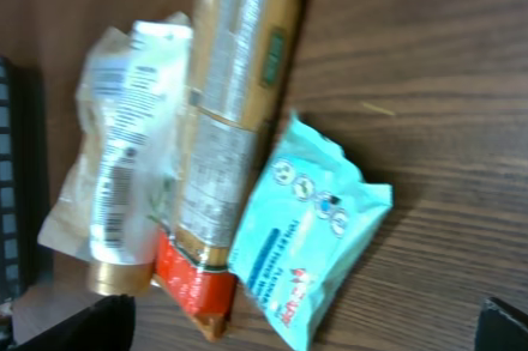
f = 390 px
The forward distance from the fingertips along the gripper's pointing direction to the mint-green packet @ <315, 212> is 4.0 inches.
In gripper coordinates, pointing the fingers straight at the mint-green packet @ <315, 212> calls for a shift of 0.2 inches right and 1.1 inches down.
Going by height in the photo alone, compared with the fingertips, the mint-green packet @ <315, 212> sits higher.
